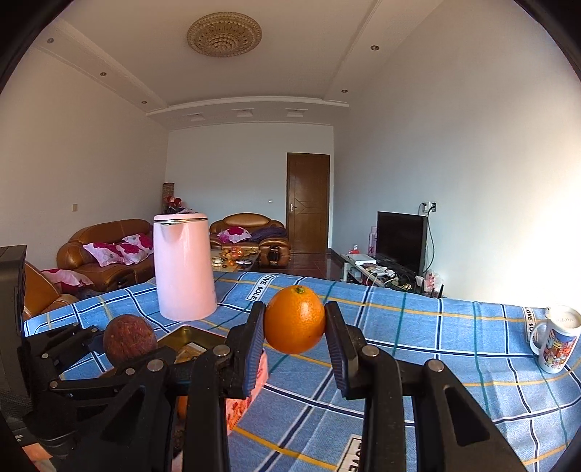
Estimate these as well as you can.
From the image, the width of the orange is estimated at 30 mm.
Depth-wise, of the orange and the blue checked cloth, the nearer is the orange.
